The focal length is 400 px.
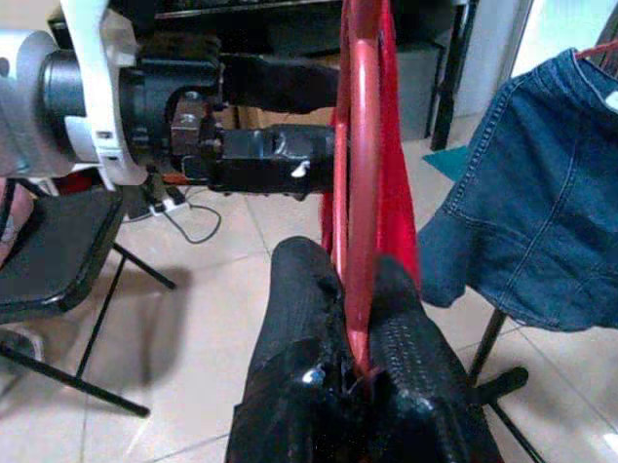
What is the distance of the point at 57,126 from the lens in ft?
0.52

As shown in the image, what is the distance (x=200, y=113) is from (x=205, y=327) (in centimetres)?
100.0

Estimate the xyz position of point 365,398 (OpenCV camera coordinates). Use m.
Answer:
(0.008, 0.025, 0.059)

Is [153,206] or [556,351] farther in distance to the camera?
[153,206]

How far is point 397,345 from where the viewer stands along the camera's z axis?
6.1 centimetres

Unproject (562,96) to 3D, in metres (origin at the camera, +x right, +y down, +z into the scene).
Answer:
(0.243, -0.129, 0.372)

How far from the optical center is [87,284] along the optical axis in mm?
763

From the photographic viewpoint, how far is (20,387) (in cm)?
99.0

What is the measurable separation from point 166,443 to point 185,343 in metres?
0.25

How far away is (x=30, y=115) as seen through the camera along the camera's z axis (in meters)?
0.15

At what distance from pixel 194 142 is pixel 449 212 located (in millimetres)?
385

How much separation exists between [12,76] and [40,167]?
0.121 feet

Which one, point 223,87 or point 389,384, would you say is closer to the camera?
point 389,384

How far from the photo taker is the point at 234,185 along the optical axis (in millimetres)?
165

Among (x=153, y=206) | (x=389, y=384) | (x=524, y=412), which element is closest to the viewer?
(x=389, y=384)

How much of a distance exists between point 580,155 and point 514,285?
0.18 meters

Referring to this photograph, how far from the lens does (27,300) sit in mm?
707

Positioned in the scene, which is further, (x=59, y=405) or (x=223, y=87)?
(x=59, y=405)

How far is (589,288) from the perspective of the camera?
464 millimetres

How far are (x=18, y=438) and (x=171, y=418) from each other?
1.135 ft

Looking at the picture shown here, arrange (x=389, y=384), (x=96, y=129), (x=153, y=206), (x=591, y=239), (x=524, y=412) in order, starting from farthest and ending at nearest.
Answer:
(x=153, y=206)
(x=524, y=412)
(x=591, y=239)
(x=96, y=129)
(x=389, y=384)

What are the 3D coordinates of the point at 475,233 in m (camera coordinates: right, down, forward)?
(0.201, 0.002, 0.474)

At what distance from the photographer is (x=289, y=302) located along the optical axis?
0.216ft
